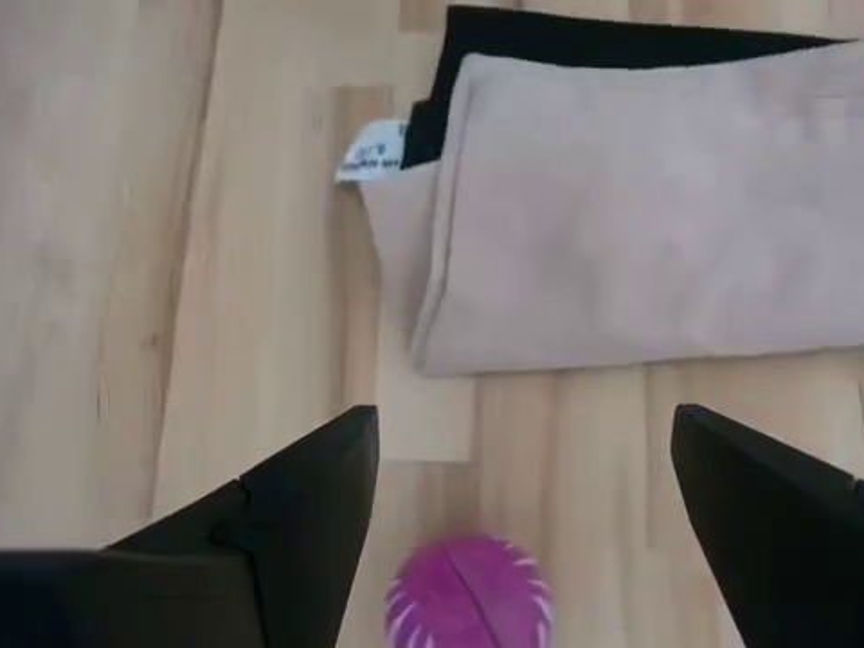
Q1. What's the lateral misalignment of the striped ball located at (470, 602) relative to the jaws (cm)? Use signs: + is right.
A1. -1.4

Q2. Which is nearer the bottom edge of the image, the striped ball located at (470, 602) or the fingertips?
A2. the striped ball located at (470, 602)

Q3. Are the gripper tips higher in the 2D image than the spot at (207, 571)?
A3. yes

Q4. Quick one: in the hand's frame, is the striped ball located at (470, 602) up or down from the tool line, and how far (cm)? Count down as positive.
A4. 9.4

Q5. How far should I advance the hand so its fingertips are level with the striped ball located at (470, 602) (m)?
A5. 0.051

